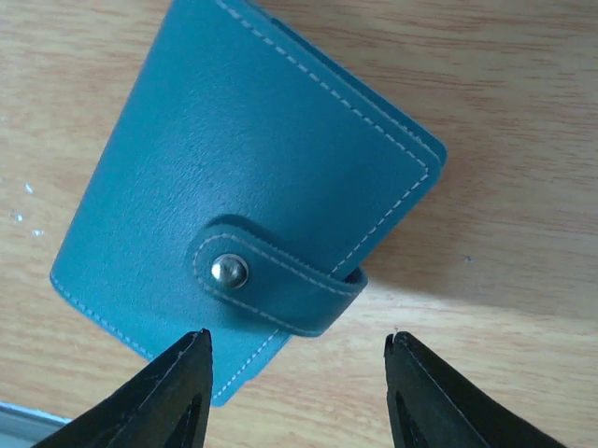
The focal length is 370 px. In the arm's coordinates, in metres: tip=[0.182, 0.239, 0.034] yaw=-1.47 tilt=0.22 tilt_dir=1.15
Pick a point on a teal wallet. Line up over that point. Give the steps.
Teal wallet: pixel (254, 173)
Where the gripper would land: (302, 337)
Gap right in the picture ≈ -0.011 m
Gap up in the picture ≈ 0.045 m
Picture right, in the arm's axes = (cos(yaw), sin(yaw)) = (cos(-1.47), sin(-1.47)) = (0.101, -0.995)
Picture up, in the arm's axes = (-sin(yaw), cos(yaw)) = (0.995, 0.101)
Move = gap right · picture right + gap up · picture up = -0.011 · (0.101, -0.995) + 0.045 · (0.995, 0.101) = (0.044, 0.015) m
New position = tip + move = (0.182, 0.239) + (0.044, 0.015) = (0.226, 0.254) m
Length of the move = √(0.044² + 0.015²) = 0.046 m
Lined up before moving (within 0.02 m)? 0.046 ≥ 0.02, so no
